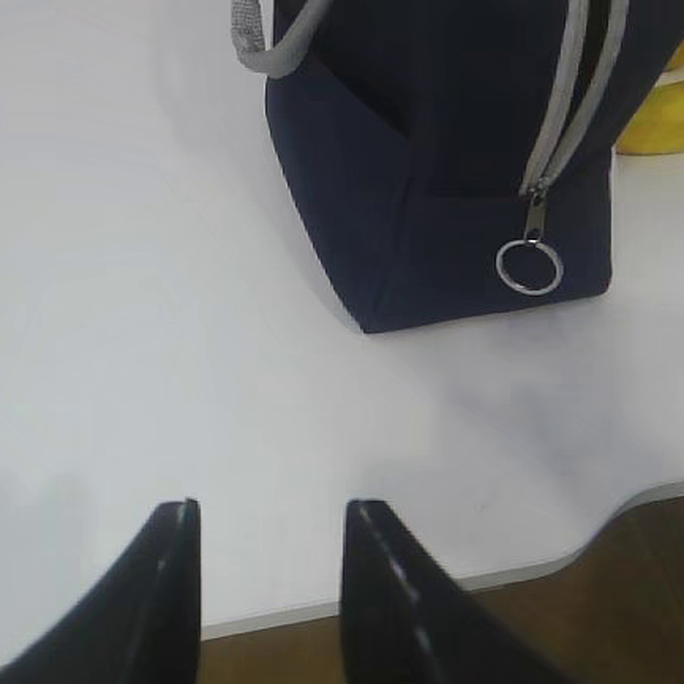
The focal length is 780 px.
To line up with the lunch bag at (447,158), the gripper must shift right.
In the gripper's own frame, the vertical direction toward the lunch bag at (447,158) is up.
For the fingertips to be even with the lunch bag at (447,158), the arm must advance 23.5 centimeters.
